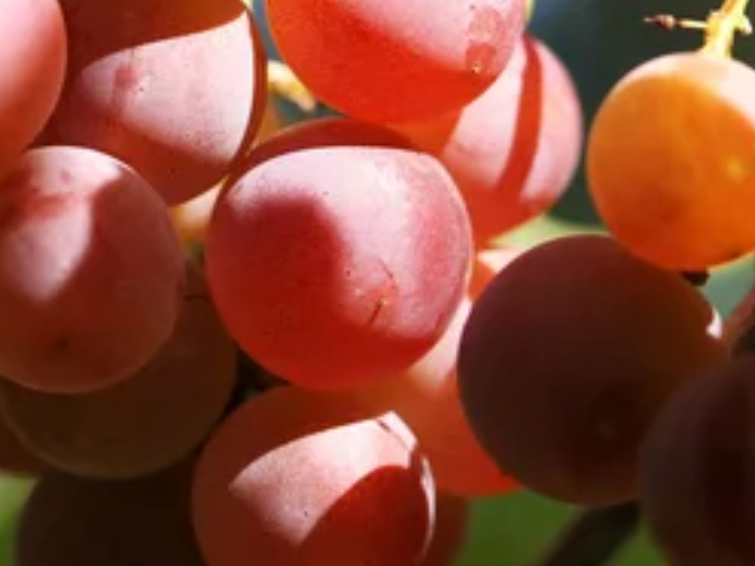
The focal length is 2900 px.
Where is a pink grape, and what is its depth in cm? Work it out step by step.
Pixel: (339, 254)
Edge pixels: (266, 366), (406, 147)
Size in pixels = sqrt((406 - 266)^2 + (366 - 147)^2) = 260 px
Actual size ≈ 1.9 cm
Distance = focal length * actual size / size in pixels = 2900 * 1.9 / 260 = 21.2 cm
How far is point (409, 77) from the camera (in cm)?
21.9
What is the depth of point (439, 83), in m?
0.220
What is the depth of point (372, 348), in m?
0.216
